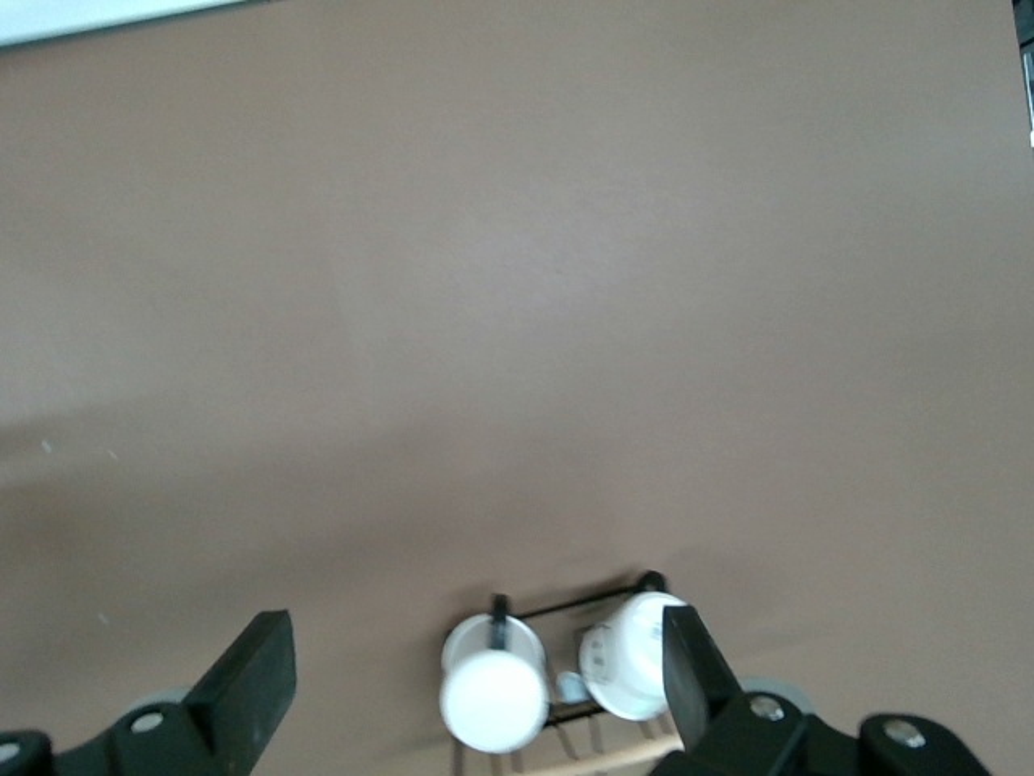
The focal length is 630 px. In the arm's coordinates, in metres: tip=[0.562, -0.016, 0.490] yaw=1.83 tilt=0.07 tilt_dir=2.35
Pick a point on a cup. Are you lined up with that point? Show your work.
Cup: pixel (622, 647)
Going straight down, the gripper lands at: (476, 411)
Offset right in the picture ~ 0.122 m
Offset up in the picture ~ -0.192 m
Picture right, in the arm's axes = (cos(yaw), sin(yaw)) = (cos(1.83), sin(1.83)) = (-0.256, 0.967)
Picture up, in the arm's axes = (-sin(yaw), cos(yaw)) = (-0.967, -0.256)
Move = offset right * picture right + offset up * picture up = 0.122 * (-0.256, 0.967) + (-0.192) * (-0.967, -0.256) = (0.154, 0.167) m
Goal = tip + move = (0.562, -0.016) + (0.154, 0.167) = (0.716, 0.151) m
Distance to move = sqrt(0.154**2 + 0.167**2) = 0.227 m
Lined up (within 0.02 m)? 0.227 >= 0.02, so no
